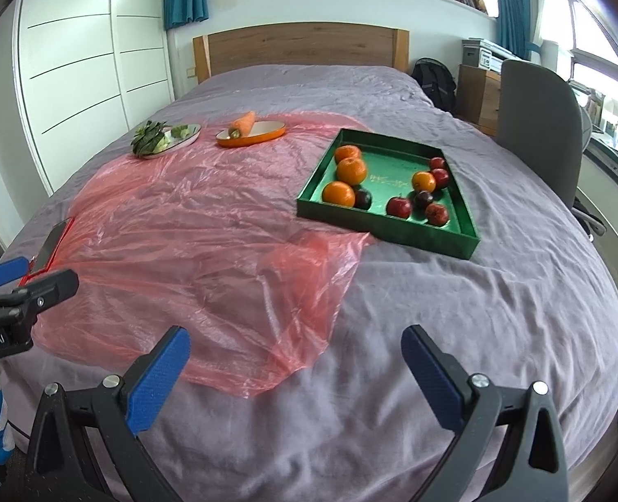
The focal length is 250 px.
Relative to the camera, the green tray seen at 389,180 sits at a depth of 38 centimeters.
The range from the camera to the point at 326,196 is 30 centimeters.
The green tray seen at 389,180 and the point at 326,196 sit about 15 centimeters from each other.
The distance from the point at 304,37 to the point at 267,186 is 166 centimeters.
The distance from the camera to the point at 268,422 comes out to 14 centimeters.
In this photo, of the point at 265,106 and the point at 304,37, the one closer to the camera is the point at 265,106.
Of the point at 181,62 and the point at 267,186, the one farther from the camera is the point at 181,62.
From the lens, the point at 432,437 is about 12 centimeters away.
